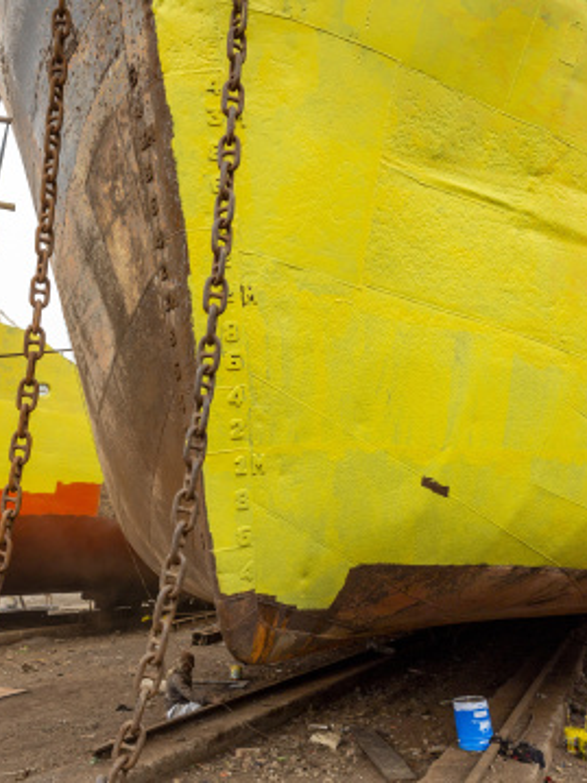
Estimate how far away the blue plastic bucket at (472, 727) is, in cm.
345.9
